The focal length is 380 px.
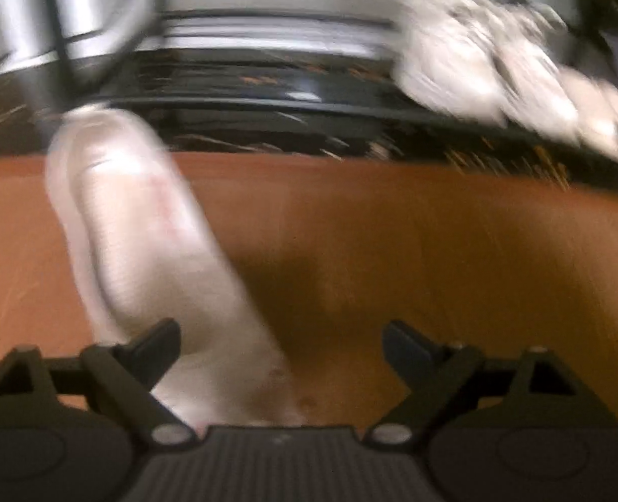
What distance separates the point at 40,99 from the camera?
424 mm

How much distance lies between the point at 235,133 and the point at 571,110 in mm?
414

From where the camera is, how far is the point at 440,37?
33.6 centimetres

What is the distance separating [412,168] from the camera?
37.5 centimetres

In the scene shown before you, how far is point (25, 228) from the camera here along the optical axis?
0.913 ft

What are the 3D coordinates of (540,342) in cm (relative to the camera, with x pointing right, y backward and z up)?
(19.5, -26.2, -7.8)

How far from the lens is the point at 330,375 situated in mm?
237

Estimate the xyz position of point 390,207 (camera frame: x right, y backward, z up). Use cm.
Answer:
(7.5, -33.6, 3.9)

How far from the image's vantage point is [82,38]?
540mm

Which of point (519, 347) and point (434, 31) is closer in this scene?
point (519, 347)

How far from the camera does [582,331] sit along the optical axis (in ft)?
0.884

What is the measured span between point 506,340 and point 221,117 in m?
0.369

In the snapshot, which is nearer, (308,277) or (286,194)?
(308,277)

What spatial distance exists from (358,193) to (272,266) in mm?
115

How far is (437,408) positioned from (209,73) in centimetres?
52.2

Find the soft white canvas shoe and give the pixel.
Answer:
[140,235]

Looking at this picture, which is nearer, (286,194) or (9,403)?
(9,403)

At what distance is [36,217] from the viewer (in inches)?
11.36
